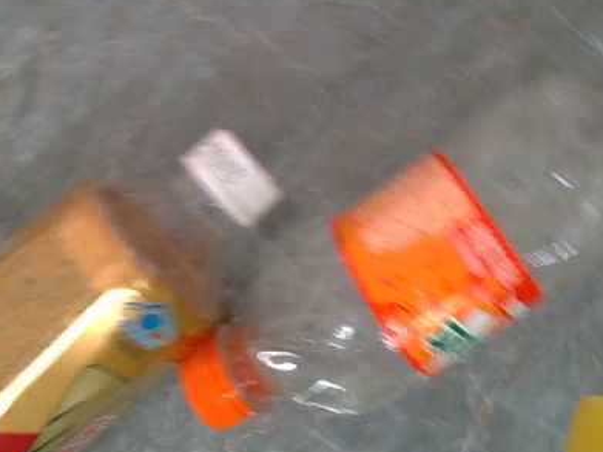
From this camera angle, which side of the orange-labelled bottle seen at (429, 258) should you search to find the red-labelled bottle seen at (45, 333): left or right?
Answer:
Left.
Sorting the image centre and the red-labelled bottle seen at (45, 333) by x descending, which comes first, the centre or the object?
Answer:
The centre.
